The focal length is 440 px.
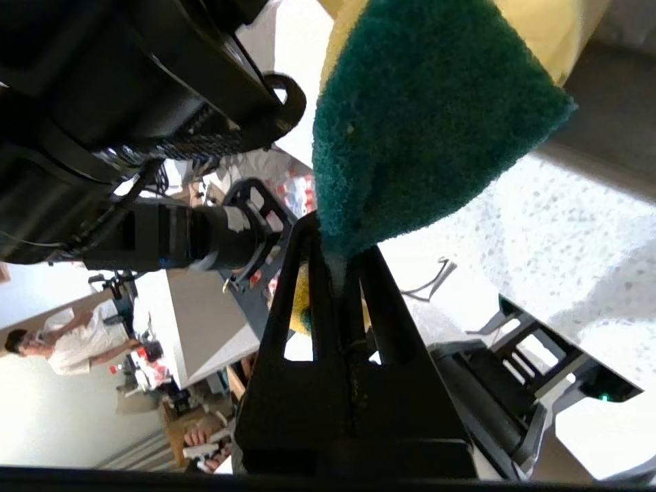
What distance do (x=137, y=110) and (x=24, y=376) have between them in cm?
349.8

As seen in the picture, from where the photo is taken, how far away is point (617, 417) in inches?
36.99

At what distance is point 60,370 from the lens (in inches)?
111.80

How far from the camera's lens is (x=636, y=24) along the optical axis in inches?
14.75

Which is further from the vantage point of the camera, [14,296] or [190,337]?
[14,296]

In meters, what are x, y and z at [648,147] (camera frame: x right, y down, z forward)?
(0.176, -0.054, 0.257)

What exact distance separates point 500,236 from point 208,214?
0.34 meters

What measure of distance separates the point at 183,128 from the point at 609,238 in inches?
8.54

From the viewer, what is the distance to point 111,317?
8.917 feet

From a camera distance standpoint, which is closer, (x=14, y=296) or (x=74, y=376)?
(x=74, y=376)

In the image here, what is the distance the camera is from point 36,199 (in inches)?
6.51

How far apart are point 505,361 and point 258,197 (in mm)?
624

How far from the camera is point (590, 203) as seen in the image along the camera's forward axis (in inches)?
9.43

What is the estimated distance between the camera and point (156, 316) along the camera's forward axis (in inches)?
60.81

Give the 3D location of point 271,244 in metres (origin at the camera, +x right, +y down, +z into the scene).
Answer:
(-0.074, -0.003, 0.566)

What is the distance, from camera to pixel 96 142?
0.16m

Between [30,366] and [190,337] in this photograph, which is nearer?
[190,337]
